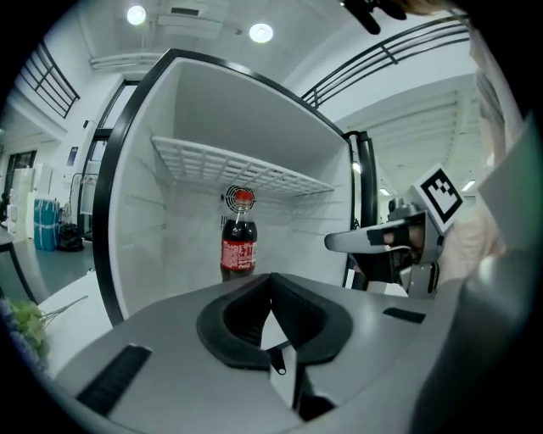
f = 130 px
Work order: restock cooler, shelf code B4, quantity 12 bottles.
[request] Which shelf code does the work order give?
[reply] The work order gives shelf code B4.
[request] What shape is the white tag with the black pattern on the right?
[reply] Square
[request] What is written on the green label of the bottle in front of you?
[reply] The label is red, not green.
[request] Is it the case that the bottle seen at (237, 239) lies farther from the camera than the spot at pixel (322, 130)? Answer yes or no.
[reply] no
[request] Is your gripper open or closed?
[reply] It looks partly open.
